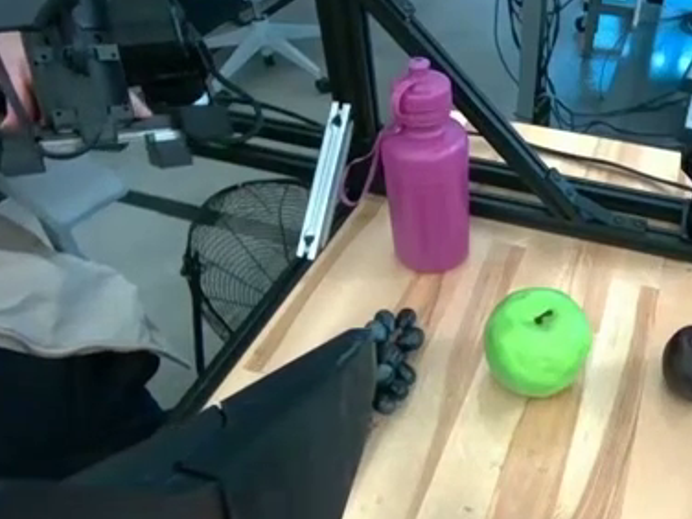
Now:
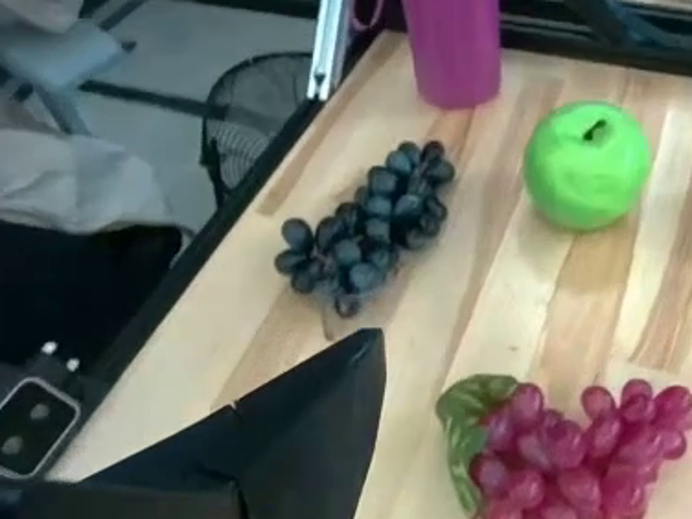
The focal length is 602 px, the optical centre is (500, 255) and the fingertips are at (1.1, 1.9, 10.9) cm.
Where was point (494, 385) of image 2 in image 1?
out of view
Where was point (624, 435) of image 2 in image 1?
out of view
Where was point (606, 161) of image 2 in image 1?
[552, 345]
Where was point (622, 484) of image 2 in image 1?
out of view
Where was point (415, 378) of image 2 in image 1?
out of view
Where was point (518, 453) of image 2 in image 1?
out of view
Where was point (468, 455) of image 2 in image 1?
out of view
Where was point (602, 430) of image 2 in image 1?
out of view
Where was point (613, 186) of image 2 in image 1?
[557, 367]
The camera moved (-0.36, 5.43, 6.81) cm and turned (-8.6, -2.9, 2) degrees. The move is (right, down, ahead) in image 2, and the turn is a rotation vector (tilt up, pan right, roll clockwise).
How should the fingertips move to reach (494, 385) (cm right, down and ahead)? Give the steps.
Match in image 1: out of view, so can't triangulate
Depth ≈ 29.9 cm
Right of the camera = (x − centre x) × depth ÷ focal length = (494 − 500) × 29.9 ÷ 602 = -0.3 cm
Down from the camera = (y − centre y) × depth ÷ focal length = (385 − 255) × 29.9 ÷ 602 = 6.5 cm
Offset = (right, down, depth) − fingertips = (-0.3, 6.5, 29.9) − (1.1, 1.9, 10.9) = (-1.4, 4.6, 19.0) cm
Between the fingers? no
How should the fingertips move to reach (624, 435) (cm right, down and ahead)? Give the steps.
Match in image 1: out of view, so can't triangulate
Depth ≈ 27.7 cm
Right of the camera = (x − centre x) × depth ÷ focal length = (624 − 500) × 27.7 ÷ 602 = 5.7 cm
Down from the camera = (y − centre y) × depth ÷ focal length = (435 − 255) × 27.7 ÷ 602 = 8.3 cm
Offset = (right, down, depth) − fingertips = (5.7, 8.3, 27.7) − (1.1, 1.9, 10.9) = (4.6, 6.4, 16.8) cm
Between the fingers? no
